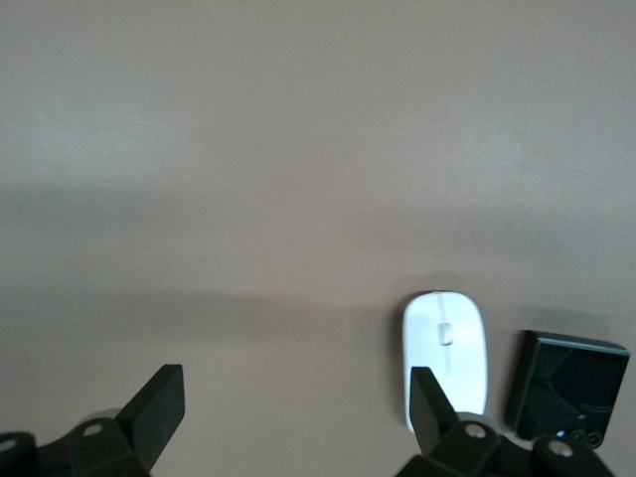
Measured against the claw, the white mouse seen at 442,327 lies right.
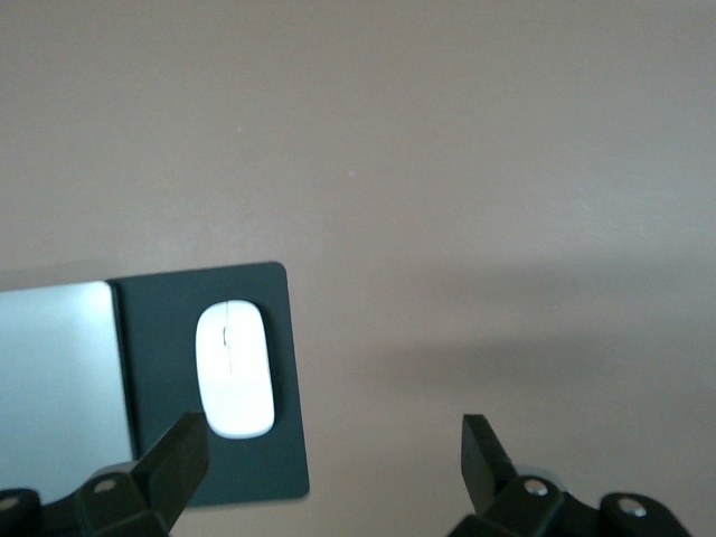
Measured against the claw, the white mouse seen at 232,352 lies left.
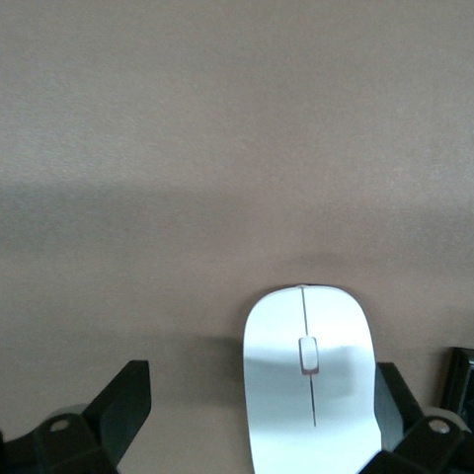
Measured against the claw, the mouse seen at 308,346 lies right.
